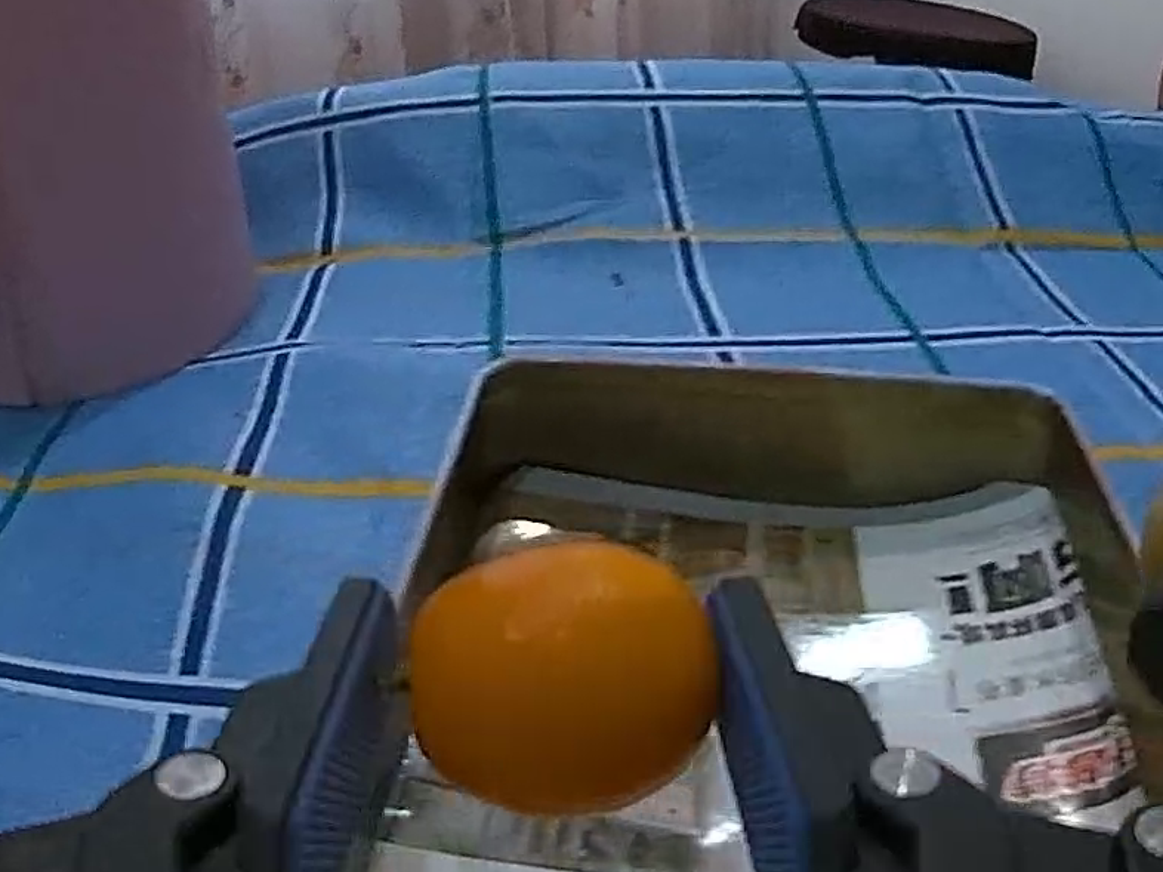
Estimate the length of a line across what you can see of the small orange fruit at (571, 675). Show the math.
Actual size ≈ 3.7 cm
Edge pixels: (409, 693), (718, 659)
Size in the image = √((718 - 409)² + (693 - 659)²) = 311 px
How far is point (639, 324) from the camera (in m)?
0.329
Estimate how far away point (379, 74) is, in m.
1.247
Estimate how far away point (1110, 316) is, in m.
0.325
